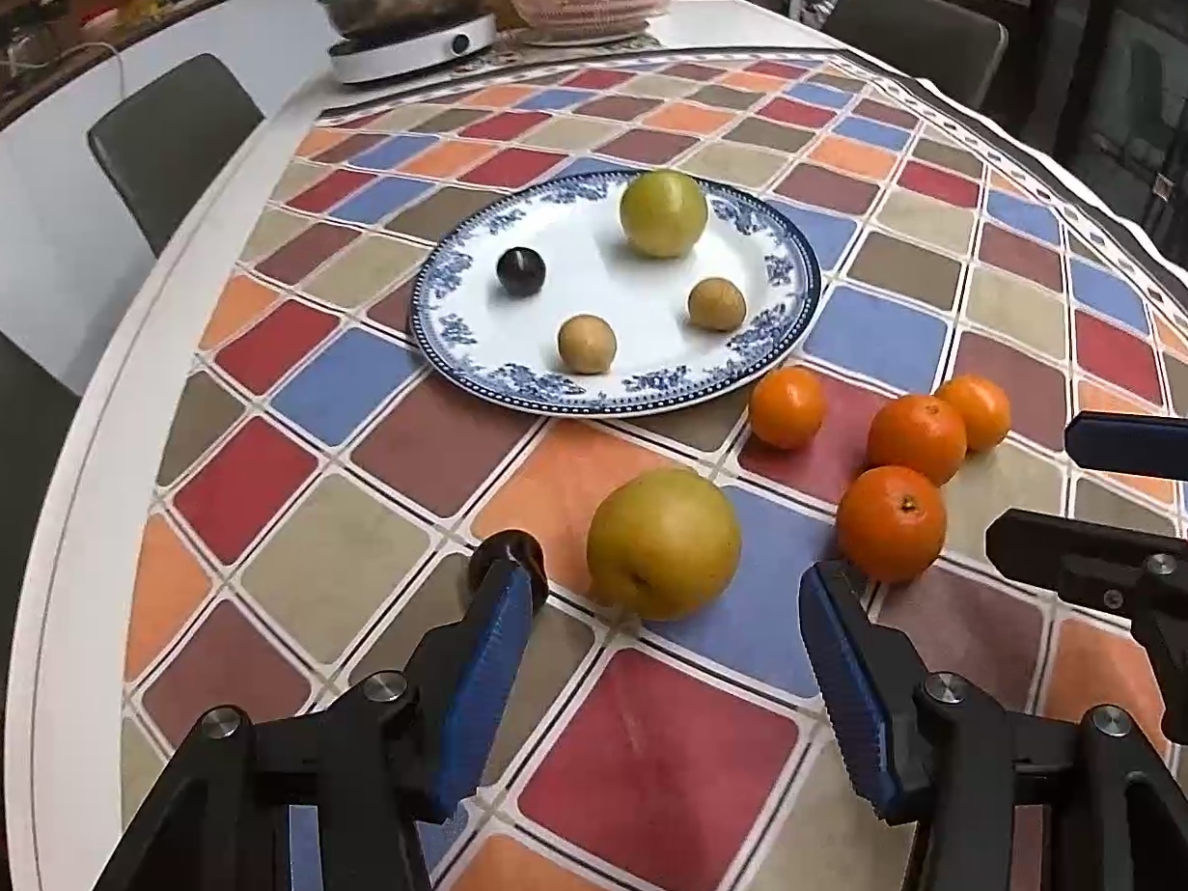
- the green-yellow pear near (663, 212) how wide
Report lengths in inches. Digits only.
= 1.8
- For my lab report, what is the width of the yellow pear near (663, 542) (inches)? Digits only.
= 1.9
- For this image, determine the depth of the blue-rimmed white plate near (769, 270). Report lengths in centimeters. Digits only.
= 30.7
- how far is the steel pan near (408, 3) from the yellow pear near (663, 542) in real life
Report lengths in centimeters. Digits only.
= 76.2
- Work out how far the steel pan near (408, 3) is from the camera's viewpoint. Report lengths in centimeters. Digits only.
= 56.1
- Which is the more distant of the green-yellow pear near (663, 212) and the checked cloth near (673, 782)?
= green-yellow pear
